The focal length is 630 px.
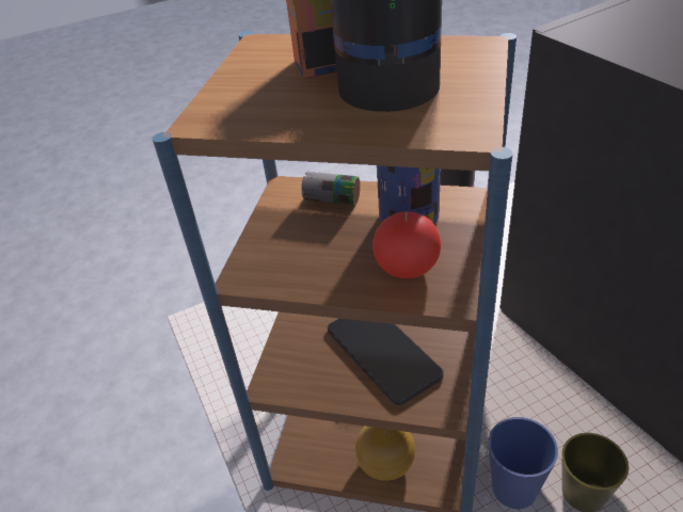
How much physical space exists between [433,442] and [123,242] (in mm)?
1915

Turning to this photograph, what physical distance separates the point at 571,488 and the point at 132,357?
62.05 inches

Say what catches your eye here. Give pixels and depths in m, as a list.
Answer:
- phone (387, 357): 0.769 m
- battery (331, 188): 0.707 m
- cup (592, 469): 0.836 m

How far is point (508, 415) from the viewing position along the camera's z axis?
0.930 meters

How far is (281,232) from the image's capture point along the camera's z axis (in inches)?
27.44

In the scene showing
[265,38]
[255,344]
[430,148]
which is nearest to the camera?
[430,148]

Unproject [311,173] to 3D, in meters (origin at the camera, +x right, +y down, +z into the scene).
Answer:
(-0.035, -0.094, 0.721)

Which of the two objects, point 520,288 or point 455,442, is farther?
point 520,288

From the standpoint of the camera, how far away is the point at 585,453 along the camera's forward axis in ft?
2.710

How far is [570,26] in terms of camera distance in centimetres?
77.0

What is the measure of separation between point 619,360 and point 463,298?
0.402 m

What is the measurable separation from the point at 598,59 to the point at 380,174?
28.8 centimetres

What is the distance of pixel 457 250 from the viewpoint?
0.651 meters

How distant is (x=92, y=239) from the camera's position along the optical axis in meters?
2.528

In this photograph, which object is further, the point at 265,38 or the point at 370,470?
the point at 370,470

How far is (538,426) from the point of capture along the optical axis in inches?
31.45

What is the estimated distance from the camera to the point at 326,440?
35.63 inches

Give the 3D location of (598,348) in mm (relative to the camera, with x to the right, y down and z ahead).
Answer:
(369, 133, 905)
